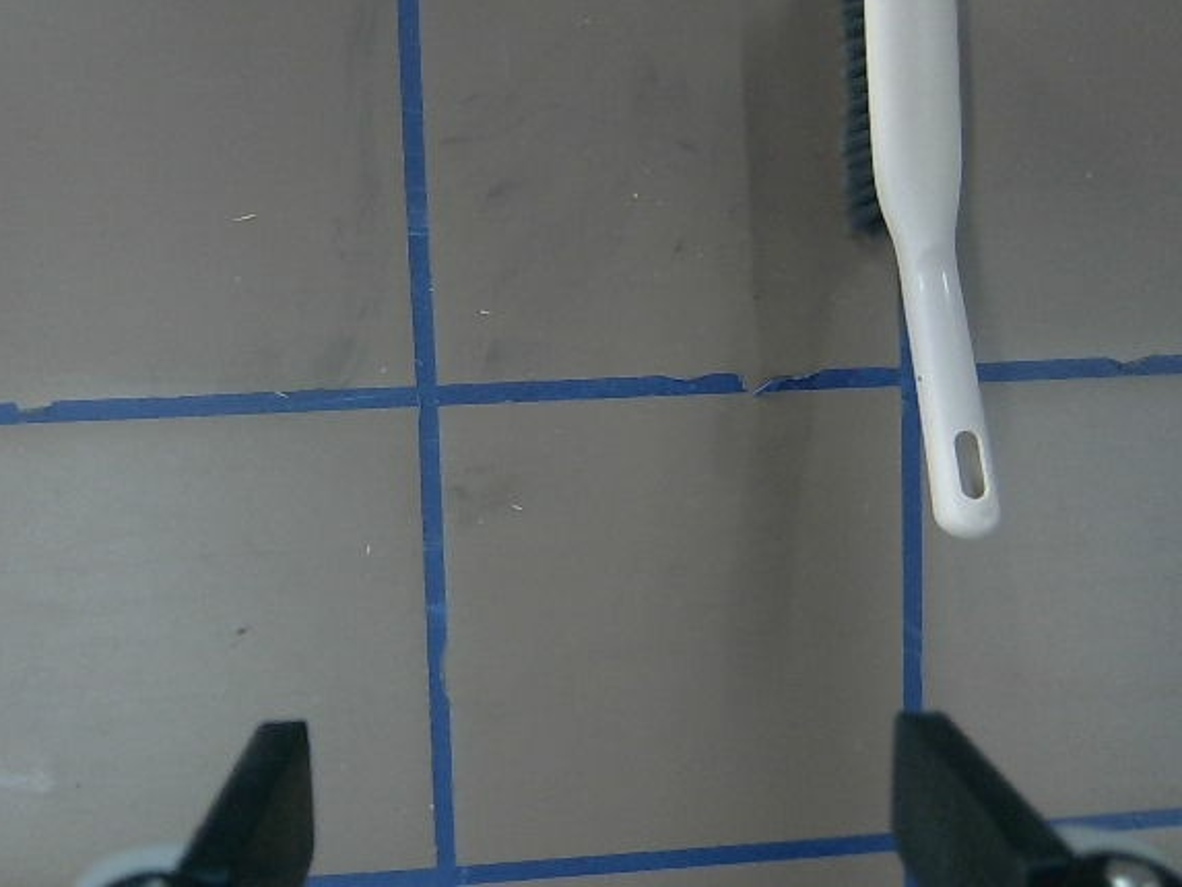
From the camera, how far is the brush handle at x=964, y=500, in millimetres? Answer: About 383 millimetres
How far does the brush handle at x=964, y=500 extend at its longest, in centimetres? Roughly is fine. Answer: About 12 centimetres
